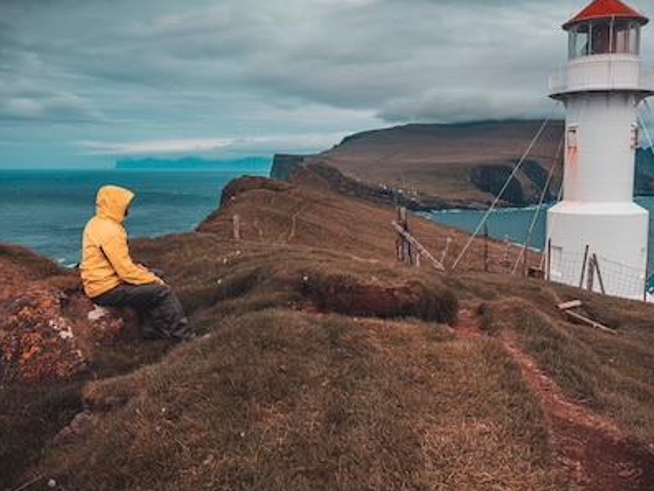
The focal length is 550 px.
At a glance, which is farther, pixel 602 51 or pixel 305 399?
pixel 602 51

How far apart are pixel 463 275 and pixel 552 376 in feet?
37.4

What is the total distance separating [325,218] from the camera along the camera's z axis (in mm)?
56355

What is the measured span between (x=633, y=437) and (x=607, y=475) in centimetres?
114

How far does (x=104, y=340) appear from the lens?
11554mm

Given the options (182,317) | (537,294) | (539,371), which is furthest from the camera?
(537,294)

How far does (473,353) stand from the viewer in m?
9.30

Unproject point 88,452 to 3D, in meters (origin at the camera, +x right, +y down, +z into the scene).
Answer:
(-3.13, 2.72, 7.51)

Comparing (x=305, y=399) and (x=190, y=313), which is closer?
(x=305, y=399)

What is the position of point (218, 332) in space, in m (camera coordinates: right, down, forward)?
(-1.97, 1.58, 10.24)

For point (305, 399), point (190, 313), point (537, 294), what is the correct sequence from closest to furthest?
point (305, 399) → point (190, 313) → point (537, 294)

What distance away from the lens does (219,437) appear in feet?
23.7

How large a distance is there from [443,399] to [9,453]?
6489 mm

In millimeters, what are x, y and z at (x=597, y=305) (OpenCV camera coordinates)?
(9693, 2161, 19353)

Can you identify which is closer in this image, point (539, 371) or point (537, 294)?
point (539, 371)

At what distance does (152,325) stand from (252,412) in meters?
4.90

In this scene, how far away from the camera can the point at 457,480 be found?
20.1 ft

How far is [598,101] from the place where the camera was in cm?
2712

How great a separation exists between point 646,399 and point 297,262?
29.5ft

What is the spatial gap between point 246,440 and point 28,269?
887 cm

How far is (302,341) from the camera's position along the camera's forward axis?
368 inches

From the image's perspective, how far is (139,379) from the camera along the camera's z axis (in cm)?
897

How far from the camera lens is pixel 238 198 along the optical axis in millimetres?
54206
